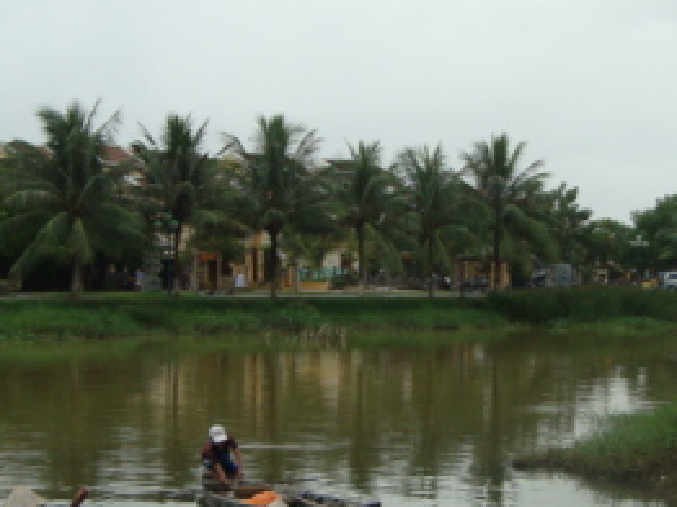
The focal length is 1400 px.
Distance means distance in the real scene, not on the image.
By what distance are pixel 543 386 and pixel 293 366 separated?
826 cm

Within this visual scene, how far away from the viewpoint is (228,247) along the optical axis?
54.9m

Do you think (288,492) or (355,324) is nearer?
(288,492)

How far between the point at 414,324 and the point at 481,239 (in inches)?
405

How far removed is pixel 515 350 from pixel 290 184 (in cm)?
1447

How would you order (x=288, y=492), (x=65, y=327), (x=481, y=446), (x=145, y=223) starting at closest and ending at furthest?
(x=288, y=492)
(x=481, y=446)
(x=65, y=327)
(x=145, y=223)

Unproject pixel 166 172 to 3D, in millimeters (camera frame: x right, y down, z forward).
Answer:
(-6511, -3060, 53373)

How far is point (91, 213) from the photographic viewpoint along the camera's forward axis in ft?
169

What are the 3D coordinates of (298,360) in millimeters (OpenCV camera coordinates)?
(-1131, 3039, 39426)

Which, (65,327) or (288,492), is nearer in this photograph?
(288,492)

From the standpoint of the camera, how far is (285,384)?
3187cm

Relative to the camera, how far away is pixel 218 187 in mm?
53979

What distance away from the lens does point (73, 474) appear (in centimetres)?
1798

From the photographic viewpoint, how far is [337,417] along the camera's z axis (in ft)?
82.0

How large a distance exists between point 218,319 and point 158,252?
1063 centimetres

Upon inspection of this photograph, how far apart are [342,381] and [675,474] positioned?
1621cm

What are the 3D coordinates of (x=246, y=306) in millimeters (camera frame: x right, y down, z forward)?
(-3389, 1972, 51698)

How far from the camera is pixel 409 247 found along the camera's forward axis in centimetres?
6226

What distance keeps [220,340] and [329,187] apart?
12.2 m

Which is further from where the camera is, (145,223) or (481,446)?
(145,223)

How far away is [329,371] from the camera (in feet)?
117

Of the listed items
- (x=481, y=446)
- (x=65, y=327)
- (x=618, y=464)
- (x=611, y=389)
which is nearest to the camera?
(x=618, y=464)

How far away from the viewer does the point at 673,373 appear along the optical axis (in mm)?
35499
